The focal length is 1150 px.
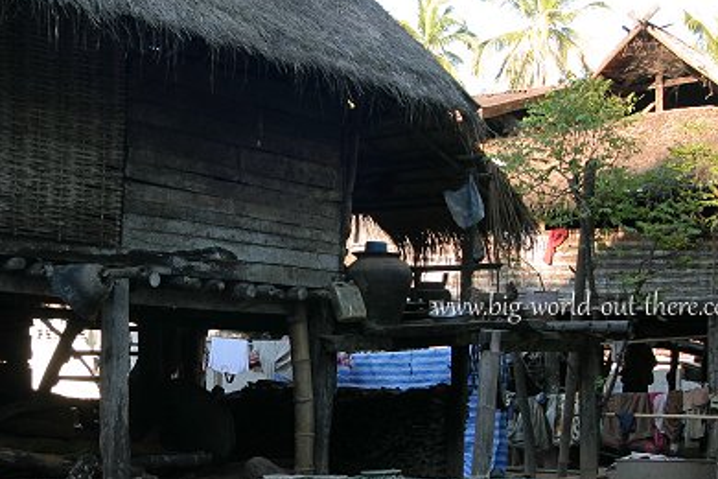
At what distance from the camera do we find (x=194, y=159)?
1058cm

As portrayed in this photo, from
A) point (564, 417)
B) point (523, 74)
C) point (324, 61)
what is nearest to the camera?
point (324, 61)

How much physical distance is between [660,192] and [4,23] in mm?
11665

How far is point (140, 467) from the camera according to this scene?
36.0 ft

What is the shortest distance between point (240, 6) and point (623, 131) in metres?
10.3

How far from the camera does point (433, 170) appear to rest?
1356cm

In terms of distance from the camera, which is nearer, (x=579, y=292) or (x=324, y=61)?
(x=324, y=61)

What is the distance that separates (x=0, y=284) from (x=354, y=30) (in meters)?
4.82

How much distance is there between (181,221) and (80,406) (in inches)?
122

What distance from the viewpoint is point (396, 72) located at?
11413 mm

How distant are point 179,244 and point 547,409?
10.1 m

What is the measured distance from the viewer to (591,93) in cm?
1628

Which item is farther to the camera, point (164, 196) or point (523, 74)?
point (523, 74)

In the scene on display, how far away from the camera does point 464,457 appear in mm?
14773

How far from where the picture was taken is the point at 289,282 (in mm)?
11392

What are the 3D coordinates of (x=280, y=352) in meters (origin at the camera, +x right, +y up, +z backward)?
(-1.54, -2.23, -22.62)

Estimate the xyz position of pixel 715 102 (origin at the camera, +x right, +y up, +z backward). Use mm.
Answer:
(6148, 2364, -21133)

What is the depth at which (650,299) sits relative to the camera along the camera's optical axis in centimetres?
1805

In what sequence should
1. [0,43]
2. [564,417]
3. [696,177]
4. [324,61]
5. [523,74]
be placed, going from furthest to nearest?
[523,74] > [696,177] > [564,417] > [324,61] > [0,43]

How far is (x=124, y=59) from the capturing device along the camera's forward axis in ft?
32.2

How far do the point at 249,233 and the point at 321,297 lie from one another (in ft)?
3.81

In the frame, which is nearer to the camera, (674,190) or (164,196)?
(164,196)

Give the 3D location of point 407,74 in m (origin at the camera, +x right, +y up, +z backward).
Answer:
(0.47, 1.62, -11.63)
